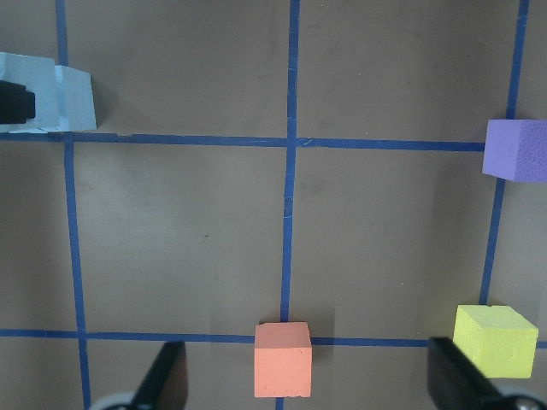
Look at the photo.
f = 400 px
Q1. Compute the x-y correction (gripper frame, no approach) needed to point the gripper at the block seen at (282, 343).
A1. Move the gripper 0.7 cm left and 11.5 cm down.

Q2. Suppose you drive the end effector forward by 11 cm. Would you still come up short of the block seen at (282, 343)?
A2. Yep.

